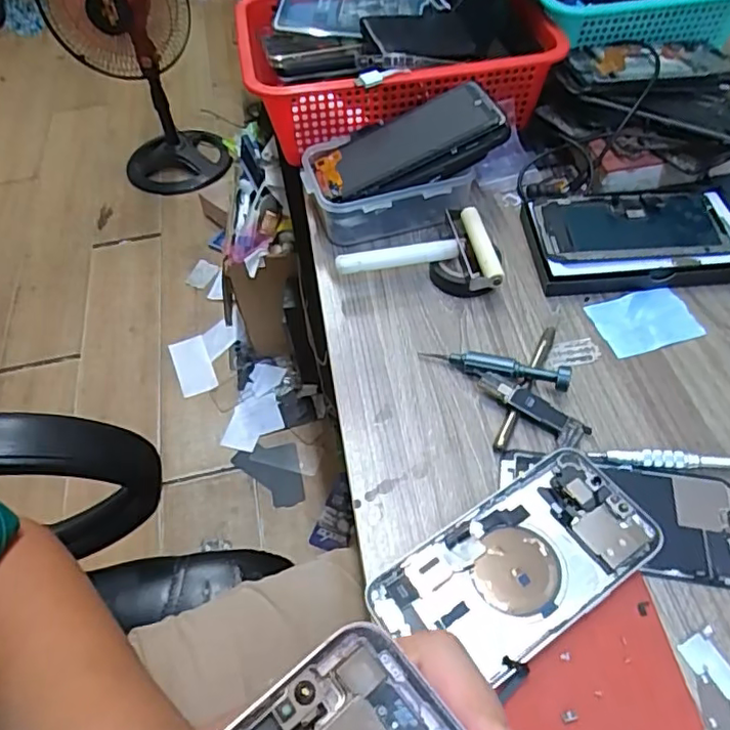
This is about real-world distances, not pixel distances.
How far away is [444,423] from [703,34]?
0.482 metres

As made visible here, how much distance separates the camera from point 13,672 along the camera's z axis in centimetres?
27.2

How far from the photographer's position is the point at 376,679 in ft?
0.515

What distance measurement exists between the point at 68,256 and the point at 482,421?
156.0 centimetres

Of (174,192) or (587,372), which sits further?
(174,192)

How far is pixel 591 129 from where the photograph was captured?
0.519 meters

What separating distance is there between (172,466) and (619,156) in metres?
1.018

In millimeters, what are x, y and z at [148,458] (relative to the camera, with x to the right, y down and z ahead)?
(-206, 88, 569)

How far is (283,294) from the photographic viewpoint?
1127 millimetres

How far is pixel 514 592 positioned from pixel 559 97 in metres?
0.440

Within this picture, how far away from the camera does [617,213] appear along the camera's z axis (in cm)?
48.7

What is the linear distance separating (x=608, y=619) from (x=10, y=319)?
159.9cm

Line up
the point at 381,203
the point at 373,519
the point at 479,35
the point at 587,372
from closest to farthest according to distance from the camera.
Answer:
the point at 373,519, the point at 587,372, the point at 381,203, the point at 479,35

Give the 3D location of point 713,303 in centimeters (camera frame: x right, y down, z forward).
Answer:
(27.0, -4.8, 44.7)

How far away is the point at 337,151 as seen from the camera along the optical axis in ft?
1.658

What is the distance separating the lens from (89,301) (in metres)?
1.513

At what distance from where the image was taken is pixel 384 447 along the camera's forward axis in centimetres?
39.5

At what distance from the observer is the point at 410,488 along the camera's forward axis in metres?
0.374

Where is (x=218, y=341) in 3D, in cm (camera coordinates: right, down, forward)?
(-34.4, -5.6, 139.1)

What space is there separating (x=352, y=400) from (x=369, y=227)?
0.539 feet

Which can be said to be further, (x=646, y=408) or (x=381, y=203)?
(x=381, y=203)

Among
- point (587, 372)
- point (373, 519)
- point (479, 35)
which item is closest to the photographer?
point (373, 519)

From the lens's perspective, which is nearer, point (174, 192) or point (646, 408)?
point (646, 408)
